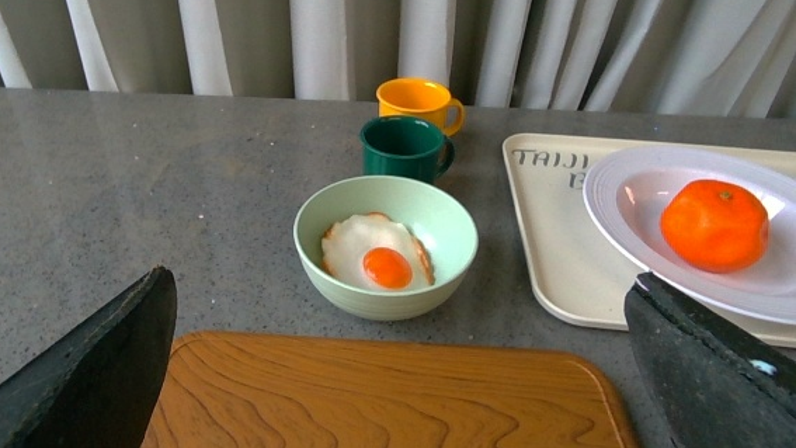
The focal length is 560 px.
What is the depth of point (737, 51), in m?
0.615
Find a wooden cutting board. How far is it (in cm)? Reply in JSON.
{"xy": [264, 414], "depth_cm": 31.7}
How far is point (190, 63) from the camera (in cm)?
69.3
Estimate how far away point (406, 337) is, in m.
0.380
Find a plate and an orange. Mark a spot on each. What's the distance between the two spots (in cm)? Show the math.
Plate: at (632, 183), depth: about 52.6 cm
Orange: at (713, 224), depth: about 41.3 cm
Offset in the image plane: about 2.8 cm
Depth offset = 52.6 - 41.3 = 11.3 cm
Distance = sqrt(offset in the image plane^2 + depth offset^2) = sqrt(2.8^2 + 11.3^2) = 11.6 cm
